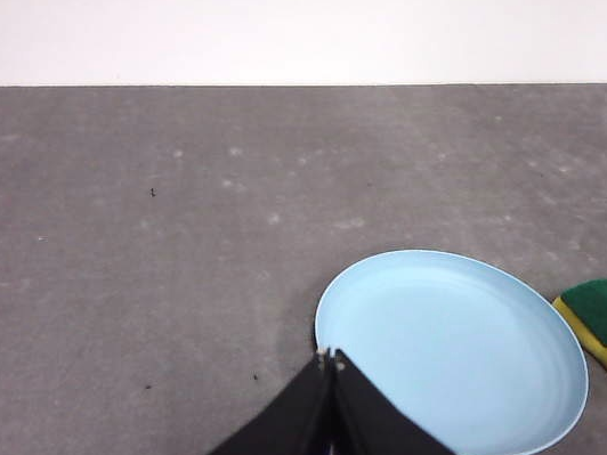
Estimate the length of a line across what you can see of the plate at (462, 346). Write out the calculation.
True size ≈ 20.1 cm
Opposite edges: (355, 264), (570, 430)
Apparent size = √((570 − 355)² + (430 − 264)²) = 272 px
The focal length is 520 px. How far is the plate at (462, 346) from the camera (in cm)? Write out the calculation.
Depth = focal length × true size ÷ apparent size = 520 × 20.1 ÷ 272 = 38.4 cm
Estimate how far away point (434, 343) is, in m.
0.412
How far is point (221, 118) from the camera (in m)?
0.685
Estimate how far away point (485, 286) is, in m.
0.458
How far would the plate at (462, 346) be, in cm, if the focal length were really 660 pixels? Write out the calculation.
Depth = focal length × true size ÷ apparent size = 660 × 20.1 ÷ 272 = 48.8 cm
